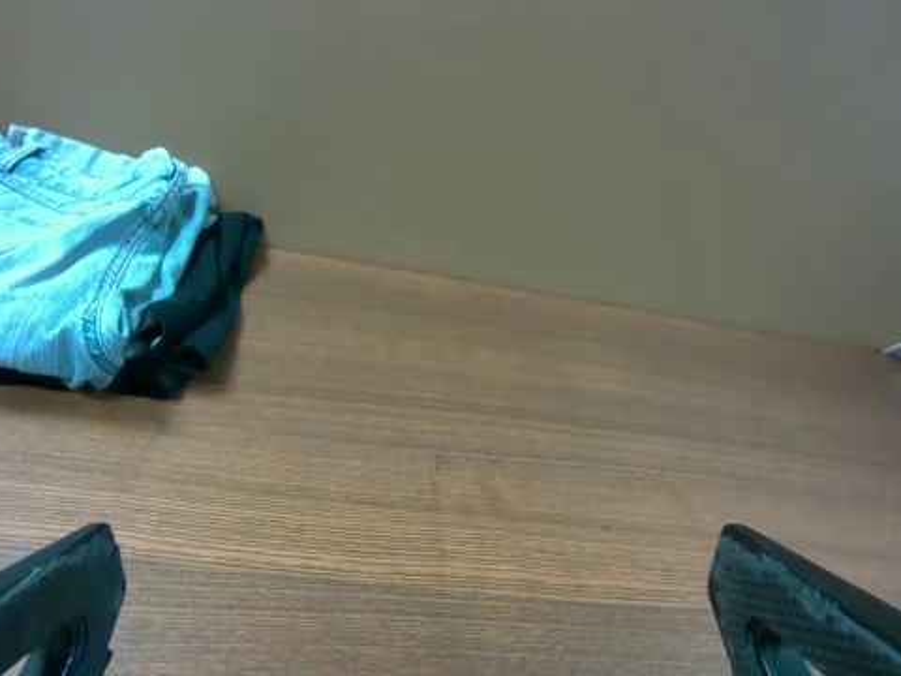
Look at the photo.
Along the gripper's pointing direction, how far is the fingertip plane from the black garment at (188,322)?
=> 28.9 centimetres.
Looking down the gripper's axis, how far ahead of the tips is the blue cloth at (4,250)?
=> 27.5 centimetres.
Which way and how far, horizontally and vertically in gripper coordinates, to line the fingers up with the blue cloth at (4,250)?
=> 24.9 centimetres to the left, 3.9 centimetres down.
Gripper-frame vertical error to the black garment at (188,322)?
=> 9.2 centimetres down.
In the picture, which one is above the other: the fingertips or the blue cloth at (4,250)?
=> The blue cloth at (4,250).
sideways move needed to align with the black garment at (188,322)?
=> 15.2 centimetres to the left.
